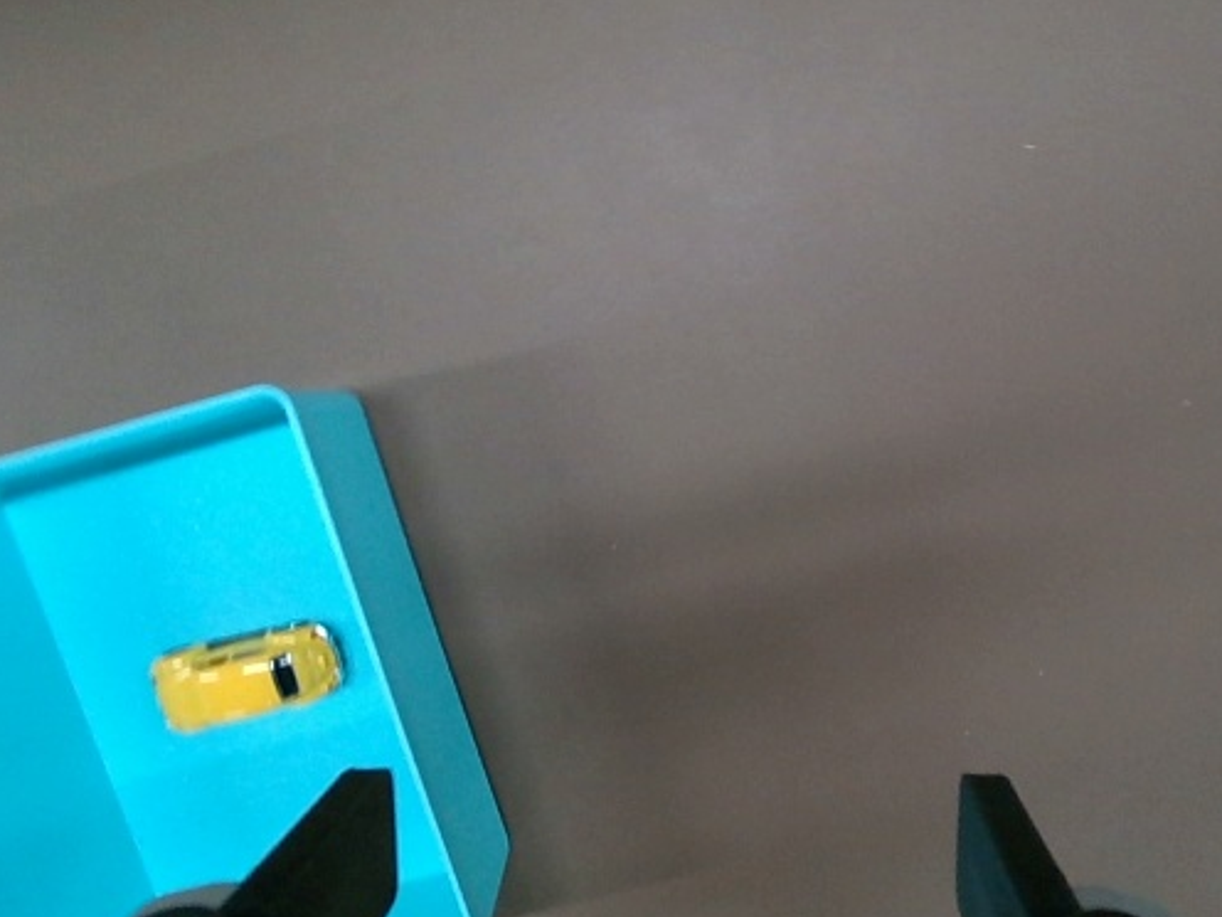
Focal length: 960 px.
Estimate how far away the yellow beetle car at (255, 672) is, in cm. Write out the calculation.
Physical size: about 10.5 cm
Edges: (158, 697), (339, 652)
Size in the image = sqrt((339 - 158)^2 + (697 - 652)^2) = 187 px
Depth = focal length * physical size / size in the image = 960 * 10.5 / 187 = 53.9 cm
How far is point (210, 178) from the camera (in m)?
0.532
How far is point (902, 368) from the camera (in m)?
0.549
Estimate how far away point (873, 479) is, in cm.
55.8
